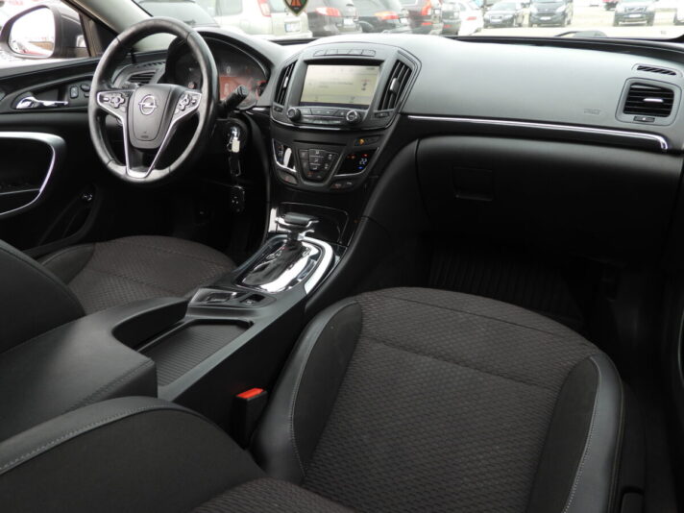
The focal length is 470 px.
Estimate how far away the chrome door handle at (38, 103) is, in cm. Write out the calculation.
Edge pixels: (15, 105), (68, 103)
Real span ≈ 13.5 cm
Span in the image = sqrt((68 - 15)^2 + (105 - 103)^2) = 53 px
Depth = focal length * real span / span in the image = 470 * 13.5 / 53 = 119.7 cm
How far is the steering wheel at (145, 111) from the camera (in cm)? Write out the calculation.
Edge pixels: (152, 17), (151, 183)
Real span ≈ 39.0 cm
Span in the image = sqrt((152 - 151)^2 + (183 - 17)^2) = 166 px
Depth = focal length * real span / span in the image = 470 * 39.0 / 166 = 110.4 cm
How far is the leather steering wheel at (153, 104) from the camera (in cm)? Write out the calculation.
Edge pixels: (153, 17), (153, 183)
Real span ≈ 38.9 cm
Span in the image = 183 - 17 = 166 px
Depth = focal length * real span / span in the image = 470 * 38.9 / 166 = 110.1 cm
